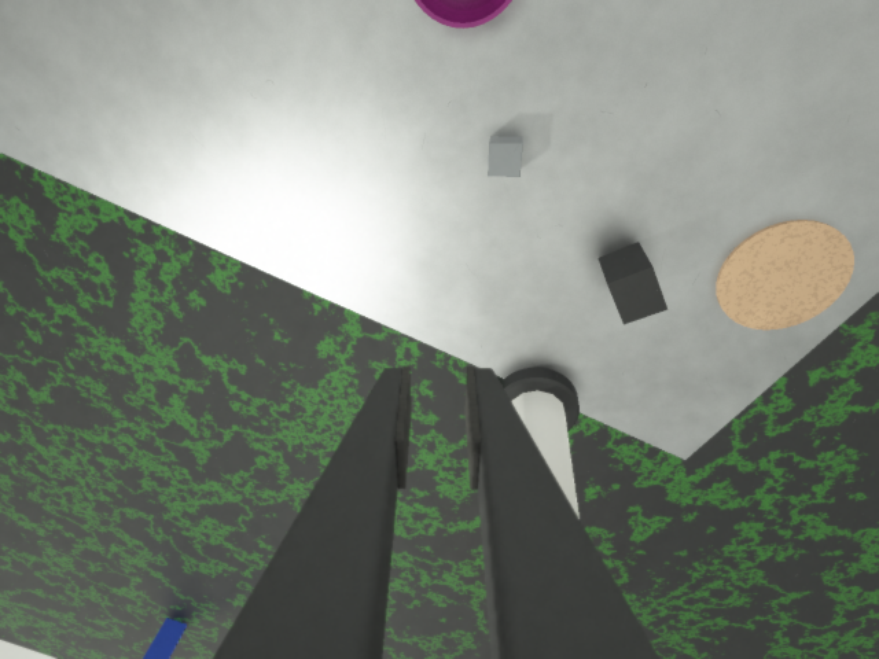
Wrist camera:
Would lining up on the coaster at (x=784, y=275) mean heading right? Reply YES or NO.
Answer: YES
distance left right from fingers to the cube at (x=504, y=155)? Report lengths in cm. Tell me briefly.
Answer: Something like 5.0 cm to the right.
How far ahead along the tool axis is the cube at (x=504, y=155) from the TCP? Report lengths in cm. Tell me briefly.
Answer: Still 27.2 cm.
